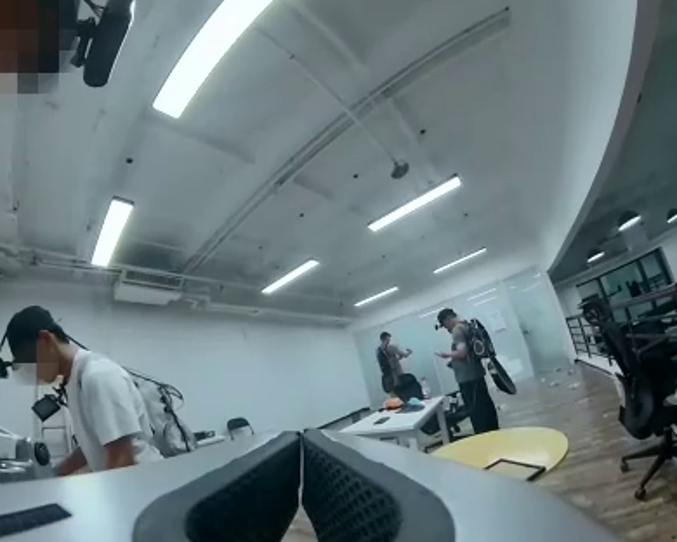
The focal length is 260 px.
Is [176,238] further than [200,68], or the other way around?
[176,238]

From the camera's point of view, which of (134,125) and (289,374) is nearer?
(134,125)

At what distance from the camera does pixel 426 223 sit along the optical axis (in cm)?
556.5

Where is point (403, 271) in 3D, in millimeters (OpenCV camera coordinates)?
(1840, 9, 7418)

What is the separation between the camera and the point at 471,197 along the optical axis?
16.346 ft

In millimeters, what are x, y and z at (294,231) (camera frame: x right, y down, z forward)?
(-770, -697, 4575)

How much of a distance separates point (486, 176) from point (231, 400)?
20.344 feet

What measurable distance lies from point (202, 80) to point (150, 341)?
13.101 ft

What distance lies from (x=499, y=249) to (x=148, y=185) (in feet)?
23.192

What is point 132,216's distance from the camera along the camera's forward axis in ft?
8.881

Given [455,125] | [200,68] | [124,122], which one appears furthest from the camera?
[455,125]

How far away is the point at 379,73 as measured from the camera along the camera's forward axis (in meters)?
2.208

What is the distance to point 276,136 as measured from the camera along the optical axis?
8.411ft

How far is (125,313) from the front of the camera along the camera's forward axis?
11.279 feet

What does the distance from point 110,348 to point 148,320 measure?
809 millimetres

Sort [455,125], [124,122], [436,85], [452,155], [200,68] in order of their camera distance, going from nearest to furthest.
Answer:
[200,68] → [124,122] → [436,85] → [455,125] → [452,155]

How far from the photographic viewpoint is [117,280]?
322.0 centimetres

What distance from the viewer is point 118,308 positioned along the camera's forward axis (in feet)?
11.079

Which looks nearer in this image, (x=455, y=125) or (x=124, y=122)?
(x=124, y=122)

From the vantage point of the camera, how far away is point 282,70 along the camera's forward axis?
1.959 m

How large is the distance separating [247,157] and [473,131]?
118.39 inches

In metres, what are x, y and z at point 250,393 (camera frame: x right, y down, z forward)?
(-1.712, 2.423, 4.647)

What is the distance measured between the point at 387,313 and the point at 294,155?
18.520ft
